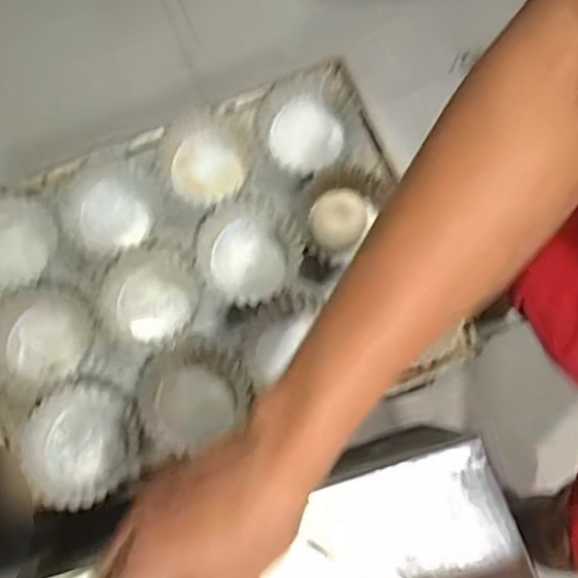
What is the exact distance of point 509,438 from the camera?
3.997ft

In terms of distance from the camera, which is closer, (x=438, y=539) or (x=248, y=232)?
(x=438, y=539)

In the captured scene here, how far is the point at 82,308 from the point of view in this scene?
22.83 inches

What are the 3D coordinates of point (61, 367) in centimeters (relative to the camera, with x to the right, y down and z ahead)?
(-21.7, 7.5, 56.8)

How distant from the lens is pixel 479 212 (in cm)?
30.4

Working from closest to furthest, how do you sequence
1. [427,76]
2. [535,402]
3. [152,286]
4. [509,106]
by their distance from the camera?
[509,106] < [152,286] < [535,402] < [427,76]

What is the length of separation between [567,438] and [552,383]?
10.8 centimetres

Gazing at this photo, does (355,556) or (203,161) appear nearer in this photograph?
(355,556)

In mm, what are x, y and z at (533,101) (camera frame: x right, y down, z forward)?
(113, -87, 287)

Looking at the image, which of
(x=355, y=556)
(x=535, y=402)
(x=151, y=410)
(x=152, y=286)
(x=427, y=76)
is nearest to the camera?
(x=355, y=556)

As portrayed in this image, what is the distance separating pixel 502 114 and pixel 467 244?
0.06 meters

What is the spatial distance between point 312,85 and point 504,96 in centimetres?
36.1

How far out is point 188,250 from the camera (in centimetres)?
59.4

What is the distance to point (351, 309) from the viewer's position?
324 mm

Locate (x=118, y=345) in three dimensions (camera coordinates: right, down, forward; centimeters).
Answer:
(-16.3, 5.4, 57.3)

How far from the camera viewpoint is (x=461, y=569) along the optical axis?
0.41m

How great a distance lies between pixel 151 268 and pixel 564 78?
406 millimetres

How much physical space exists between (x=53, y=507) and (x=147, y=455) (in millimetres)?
88

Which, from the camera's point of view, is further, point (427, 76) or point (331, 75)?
point (427, 76)

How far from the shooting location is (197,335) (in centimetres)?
56.0

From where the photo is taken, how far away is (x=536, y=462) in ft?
3.93

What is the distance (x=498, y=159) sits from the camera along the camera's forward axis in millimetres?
297

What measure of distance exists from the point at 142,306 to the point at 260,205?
0.15 metres
